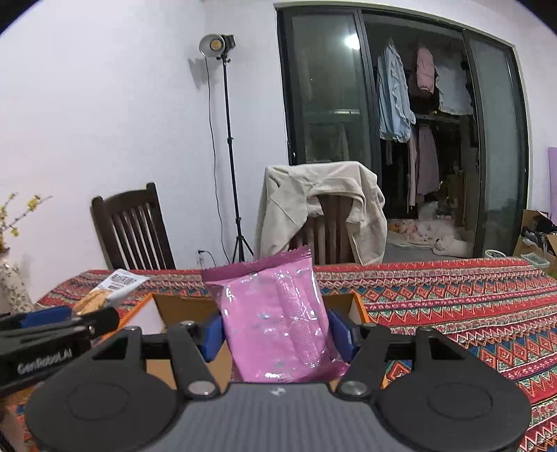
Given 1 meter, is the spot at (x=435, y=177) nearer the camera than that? no
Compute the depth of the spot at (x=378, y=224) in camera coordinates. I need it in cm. approx. 106.5 centimeters
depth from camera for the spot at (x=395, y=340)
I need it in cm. approx. 8.3 centimeters
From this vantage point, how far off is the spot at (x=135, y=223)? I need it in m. approx. 0.967 meters
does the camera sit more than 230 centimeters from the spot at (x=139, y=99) no
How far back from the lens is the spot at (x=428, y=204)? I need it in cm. approx. 315.3 centimeters
